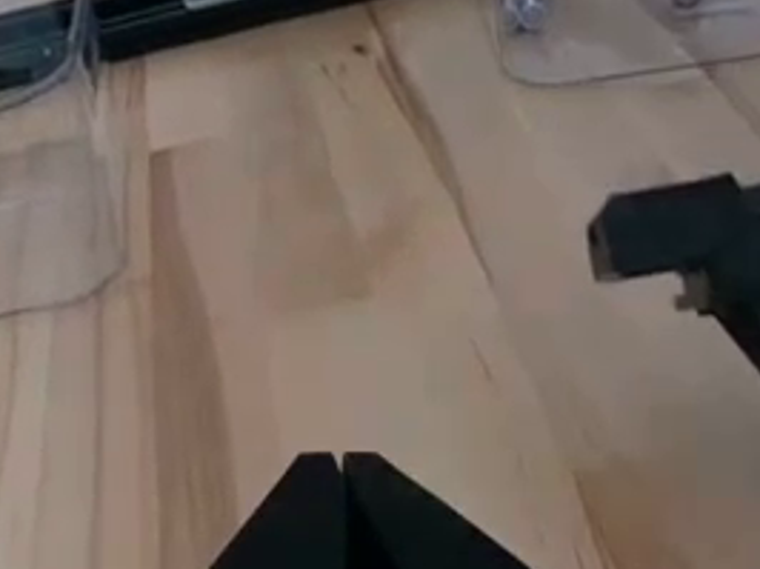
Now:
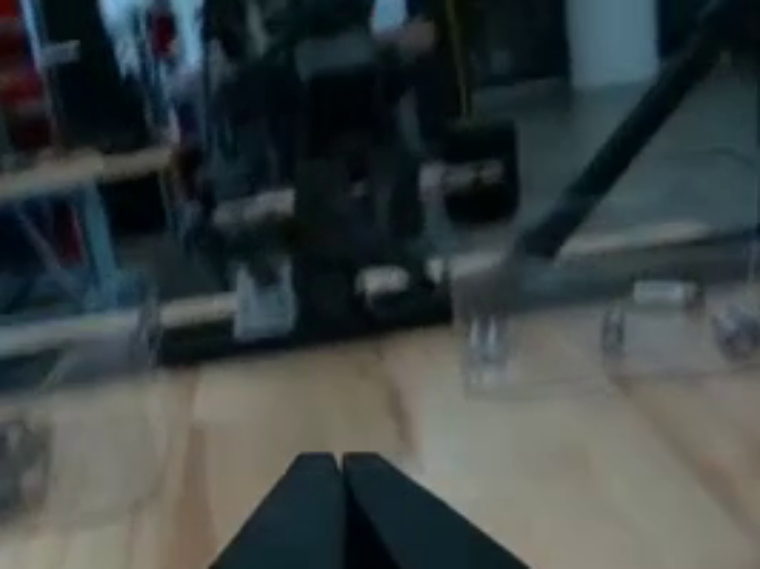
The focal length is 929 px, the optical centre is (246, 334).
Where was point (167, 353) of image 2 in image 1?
[102, 41]
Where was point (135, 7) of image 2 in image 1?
out of view
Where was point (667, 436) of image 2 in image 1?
out of view
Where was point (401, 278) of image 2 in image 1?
out of view
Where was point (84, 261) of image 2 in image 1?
out of view
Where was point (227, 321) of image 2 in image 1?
out of view
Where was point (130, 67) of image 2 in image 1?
out of view
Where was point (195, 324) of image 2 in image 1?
out of view
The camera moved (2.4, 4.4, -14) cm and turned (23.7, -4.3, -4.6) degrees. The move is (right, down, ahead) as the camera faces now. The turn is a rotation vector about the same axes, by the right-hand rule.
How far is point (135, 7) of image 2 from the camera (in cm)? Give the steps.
Match in image 1: out of view, so can't triangulate
Depth by eye ≈ 266.8 cm
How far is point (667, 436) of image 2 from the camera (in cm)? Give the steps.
Match in image 1: out of view, so can't triangulate
Depth by eye ≈ 51.5 cm
